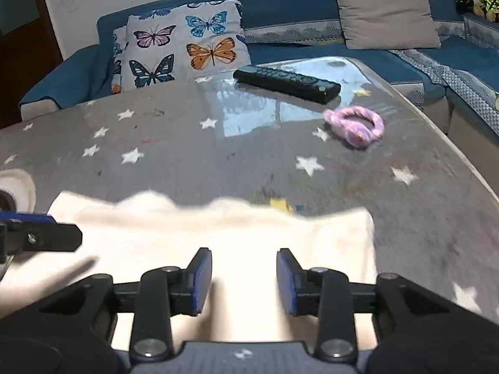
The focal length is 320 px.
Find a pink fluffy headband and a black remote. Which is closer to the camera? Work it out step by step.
Pink fluffy headband: pixel (353, 128), depth ≈ 29.2 cm
Black remote: pixel (286, 83), depth ≈ 40.9 cm
Depths: 29.2 < 40.9
Closer to the camera: pink fluffy headband
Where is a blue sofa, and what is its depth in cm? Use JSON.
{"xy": [371, 53], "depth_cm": 147.1}
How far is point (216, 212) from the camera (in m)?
0.221
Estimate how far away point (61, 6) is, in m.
1.570
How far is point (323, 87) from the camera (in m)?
0.376
